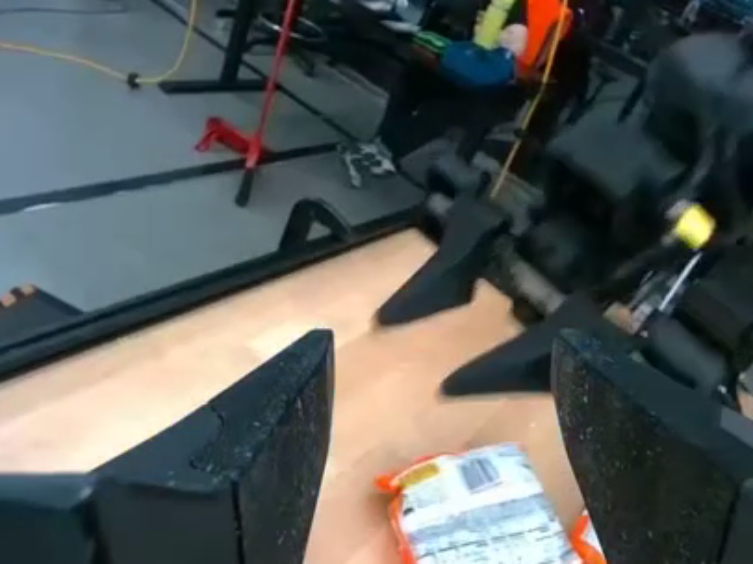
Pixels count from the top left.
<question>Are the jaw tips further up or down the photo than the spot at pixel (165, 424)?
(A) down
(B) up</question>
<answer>(B)</answer>
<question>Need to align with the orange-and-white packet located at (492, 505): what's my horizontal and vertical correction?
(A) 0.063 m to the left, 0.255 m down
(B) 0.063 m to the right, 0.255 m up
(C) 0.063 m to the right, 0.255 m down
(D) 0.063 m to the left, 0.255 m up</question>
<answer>(C)</answer>
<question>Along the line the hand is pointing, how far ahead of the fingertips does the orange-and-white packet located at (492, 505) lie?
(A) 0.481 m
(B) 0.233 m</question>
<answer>(B)</answer>
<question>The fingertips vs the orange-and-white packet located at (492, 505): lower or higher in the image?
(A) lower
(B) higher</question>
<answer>(B)</answer>
